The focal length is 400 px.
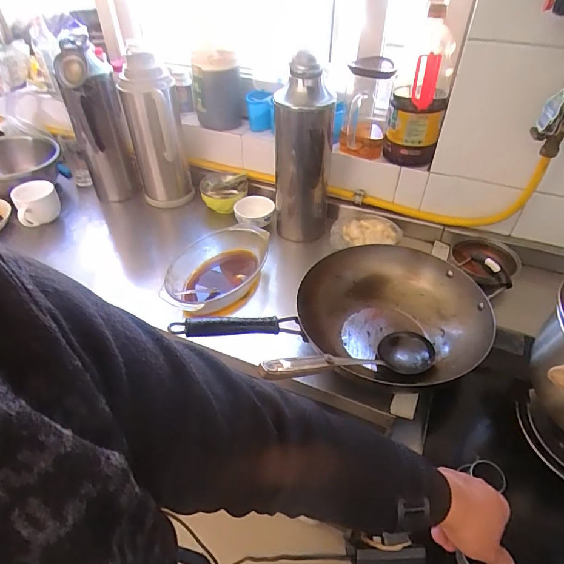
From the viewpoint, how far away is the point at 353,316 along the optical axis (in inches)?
30.24

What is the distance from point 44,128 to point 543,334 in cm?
137.0

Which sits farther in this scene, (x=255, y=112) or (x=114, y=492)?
(x=255, y=112)

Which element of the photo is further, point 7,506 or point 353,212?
point 353,212

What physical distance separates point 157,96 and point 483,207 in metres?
0.797

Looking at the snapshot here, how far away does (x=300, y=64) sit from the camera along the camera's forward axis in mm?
696

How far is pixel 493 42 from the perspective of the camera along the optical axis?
751 mm

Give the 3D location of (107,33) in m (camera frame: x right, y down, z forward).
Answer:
(-0.470, -0.671, 1.065)

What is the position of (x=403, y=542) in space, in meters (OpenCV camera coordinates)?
(0.114, 0.244, 0.371)

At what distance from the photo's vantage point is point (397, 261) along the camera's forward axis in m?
0.762

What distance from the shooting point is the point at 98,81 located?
0.894m

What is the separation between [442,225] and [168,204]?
0.686 m

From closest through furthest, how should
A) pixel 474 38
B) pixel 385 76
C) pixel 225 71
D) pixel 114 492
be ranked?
pixel 114 492
pixel 474 38
pixel 385 76
pixel 225 71

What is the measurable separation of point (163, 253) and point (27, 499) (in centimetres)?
92.4

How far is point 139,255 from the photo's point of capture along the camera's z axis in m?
1.078

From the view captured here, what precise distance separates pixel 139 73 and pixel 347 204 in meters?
0.555

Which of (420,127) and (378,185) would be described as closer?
(420,127)

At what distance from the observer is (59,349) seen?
0.194 m

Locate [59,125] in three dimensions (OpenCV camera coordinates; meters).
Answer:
(-0.672, -0.474, 1.195)

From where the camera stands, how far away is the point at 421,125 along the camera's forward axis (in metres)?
0.816

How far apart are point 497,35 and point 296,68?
0.396 metres

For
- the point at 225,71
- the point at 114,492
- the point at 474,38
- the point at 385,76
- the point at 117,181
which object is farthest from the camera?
the point at 117,181

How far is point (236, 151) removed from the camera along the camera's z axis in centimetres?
100.4
